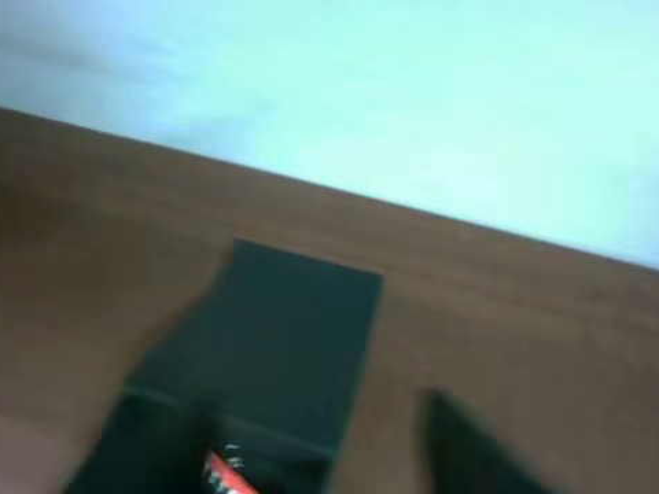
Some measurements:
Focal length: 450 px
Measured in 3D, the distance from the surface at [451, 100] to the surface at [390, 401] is 13.4in.
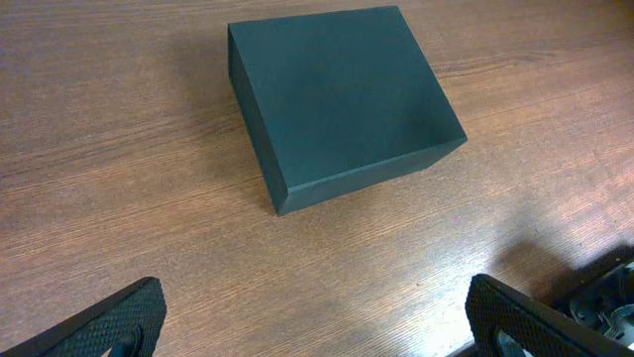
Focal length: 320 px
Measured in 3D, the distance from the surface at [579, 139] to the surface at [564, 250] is 7.7in.
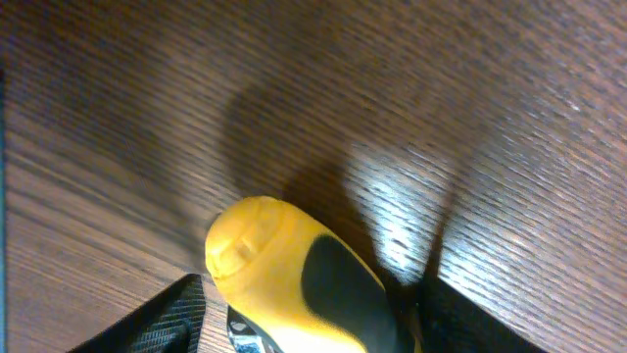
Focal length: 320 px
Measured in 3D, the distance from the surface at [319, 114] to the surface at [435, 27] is 1.2in.
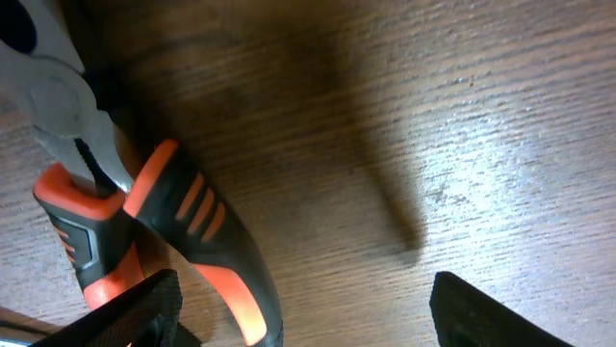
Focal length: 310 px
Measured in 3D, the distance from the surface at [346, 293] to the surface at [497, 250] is 2.1in.
